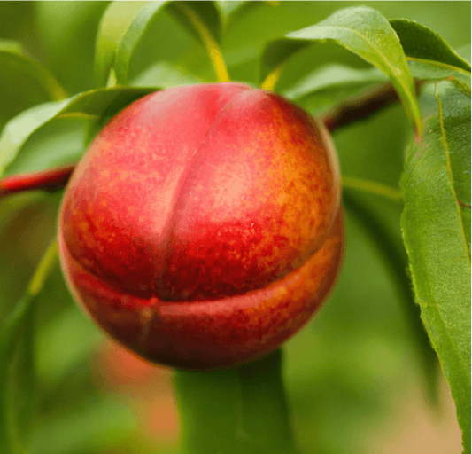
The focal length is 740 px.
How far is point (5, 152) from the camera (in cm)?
15.0
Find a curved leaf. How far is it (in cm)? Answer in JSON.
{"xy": [401, 285], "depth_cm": 21.5}
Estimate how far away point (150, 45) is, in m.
0.282
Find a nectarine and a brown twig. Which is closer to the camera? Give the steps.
Nectarine: pixel (205, 223), depth ~ 14.7 cm
Brown twig: pixel (362, 105), depth ~ 19.1 cm
Comparison: 14.7 < 19.1
Answer: nectarine
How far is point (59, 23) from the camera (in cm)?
24.6
